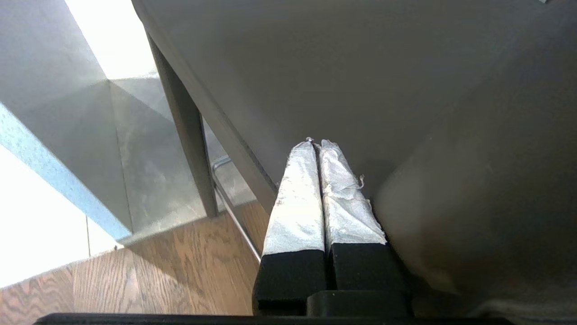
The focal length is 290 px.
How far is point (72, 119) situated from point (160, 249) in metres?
0.349

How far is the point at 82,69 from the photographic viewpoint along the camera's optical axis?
2.389 feet

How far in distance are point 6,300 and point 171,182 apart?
1.372ft

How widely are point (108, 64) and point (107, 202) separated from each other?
673 mm

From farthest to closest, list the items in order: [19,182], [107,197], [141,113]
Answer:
[141,113], [19,182], [107,197]

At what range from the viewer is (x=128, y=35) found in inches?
43.96

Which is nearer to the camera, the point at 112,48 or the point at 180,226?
the point at 180,226

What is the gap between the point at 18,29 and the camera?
17.73 inches

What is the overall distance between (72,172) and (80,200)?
7.4cm

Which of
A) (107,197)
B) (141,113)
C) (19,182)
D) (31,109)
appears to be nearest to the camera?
(31,109)

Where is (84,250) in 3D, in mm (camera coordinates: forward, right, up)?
(698, -496, -206)

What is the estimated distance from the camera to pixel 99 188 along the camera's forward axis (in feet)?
1.971

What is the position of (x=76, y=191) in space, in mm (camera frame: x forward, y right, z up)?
(515, -379, -46)

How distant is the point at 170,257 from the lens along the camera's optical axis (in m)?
0.709

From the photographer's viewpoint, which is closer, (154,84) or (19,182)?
(19,182)

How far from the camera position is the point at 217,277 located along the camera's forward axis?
0.696 metres

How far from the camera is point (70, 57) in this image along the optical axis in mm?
664

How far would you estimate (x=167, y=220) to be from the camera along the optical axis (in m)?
0.761

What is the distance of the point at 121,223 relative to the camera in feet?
2.196

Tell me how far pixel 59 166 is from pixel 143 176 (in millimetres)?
367

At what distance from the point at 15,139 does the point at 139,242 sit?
0.401 metres

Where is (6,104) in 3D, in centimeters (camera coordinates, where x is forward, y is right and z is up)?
(36.3, -35.3, 7.5)

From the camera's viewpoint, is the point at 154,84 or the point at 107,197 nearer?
the point at 107,197
